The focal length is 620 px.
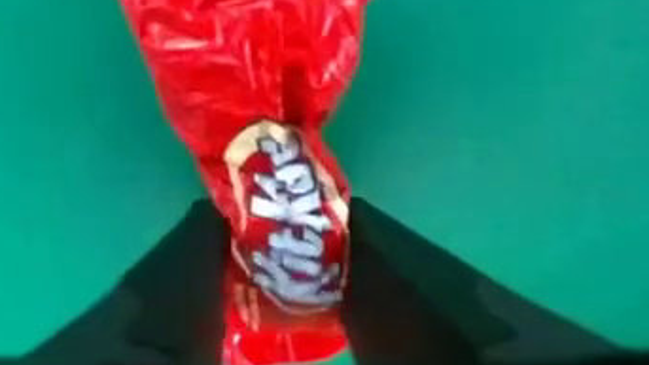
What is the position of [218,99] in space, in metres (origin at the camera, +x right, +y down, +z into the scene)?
(-0.015, -0.011, 0.083)

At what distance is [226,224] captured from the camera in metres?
0.092

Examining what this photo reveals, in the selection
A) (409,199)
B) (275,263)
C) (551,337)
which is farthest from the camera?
(409,199)

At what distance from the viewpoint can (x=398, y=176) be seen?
0.116 metres

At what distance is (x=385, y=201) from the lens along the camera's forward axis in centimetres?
11.9

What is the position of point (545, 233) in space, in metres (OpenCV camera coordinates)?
(0.041, 0.009, 0.127)

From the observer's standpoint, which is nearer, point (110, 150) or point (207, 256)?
point (207, 256)

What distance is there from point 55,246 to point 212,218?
44 mm

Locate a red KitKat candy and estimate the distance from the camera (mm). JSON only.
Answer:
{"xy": [262, 210], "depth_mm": 87}

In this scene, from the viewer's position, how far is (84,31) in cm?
9.4

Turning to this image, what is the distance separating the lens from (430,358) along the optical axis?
70 millimetres

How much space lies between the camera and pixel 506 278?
133 millimetres

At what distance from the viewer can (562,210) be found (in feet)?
0.409

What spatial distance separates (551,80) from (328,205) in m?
0.047

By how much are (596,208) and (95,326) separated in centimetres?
9.8

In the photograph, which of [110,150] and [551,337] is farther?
[110,150]

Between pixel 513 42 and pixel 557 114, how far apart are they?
0.016 m

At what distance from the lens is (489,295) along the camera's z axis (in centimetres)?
7.4
